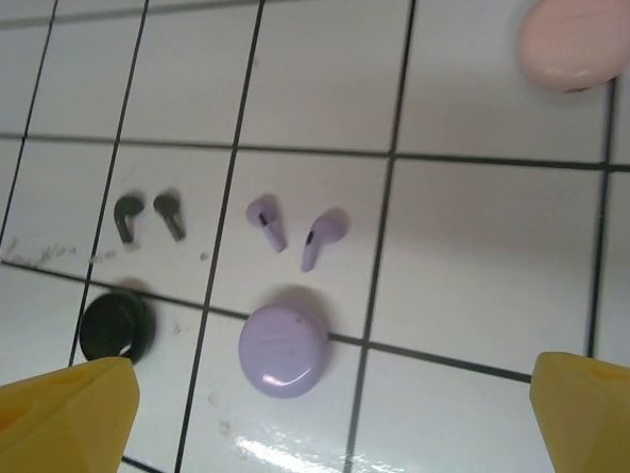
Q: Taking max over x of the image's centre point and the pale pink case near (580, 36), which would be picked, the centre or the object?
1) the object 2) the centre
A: 1
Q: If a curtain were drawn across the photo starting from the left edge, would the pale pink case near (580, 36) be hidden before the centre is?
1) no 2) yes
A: 1
